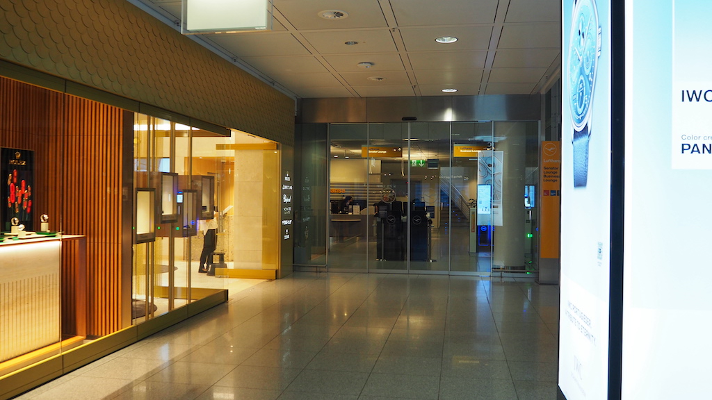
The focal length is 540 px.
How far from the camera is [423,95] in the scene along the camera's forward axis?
11758 mm

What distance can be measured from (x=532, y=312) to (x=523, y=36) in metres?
3.97

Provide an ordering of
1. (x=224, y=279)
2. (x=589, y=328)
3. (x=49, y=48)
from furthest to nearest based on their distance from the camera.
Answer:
(x=224, y=279), (x=49, y=48), (x=589, y=328)

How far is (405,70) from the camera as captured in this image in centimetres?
937

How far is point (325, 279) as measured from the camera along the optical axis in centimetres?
1118

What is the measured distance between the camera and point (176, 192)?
6.88 m

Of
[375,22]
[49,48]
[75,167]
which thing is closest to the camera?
[49,48]

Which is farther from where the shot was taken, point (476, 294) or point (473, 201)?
point (473, 201)

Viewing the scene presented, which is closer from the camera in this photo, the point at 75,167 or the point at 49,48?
the point at 49,48

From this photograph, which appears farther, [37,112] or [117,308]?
[117,308]

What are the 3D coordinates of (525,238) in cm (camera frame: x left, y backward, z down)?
(-367, -1167, 84)

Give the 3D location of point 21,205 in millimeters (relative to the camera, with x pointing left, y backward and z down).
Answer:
(3027, -4875, 47)

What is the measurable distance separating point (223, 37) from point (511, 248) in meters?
7.53

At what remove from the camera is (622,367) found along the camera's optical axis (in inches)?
71.2

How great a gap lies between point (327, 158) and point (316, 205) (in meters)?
1.10

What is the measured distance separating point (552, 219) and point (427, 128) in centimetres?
340

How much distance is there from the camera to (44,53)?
4508mm

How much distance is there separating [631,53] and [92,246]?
5590 mm

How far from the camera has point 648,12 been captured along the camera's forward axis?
180cm

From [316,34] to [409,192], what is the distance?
563cm

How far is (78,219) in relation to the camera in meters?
5.81

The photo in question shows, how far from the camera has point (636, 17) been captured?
70.4 inches

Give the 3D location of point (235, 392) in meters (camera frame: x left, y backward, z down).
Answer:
(1.02, -4.55, 1.63)
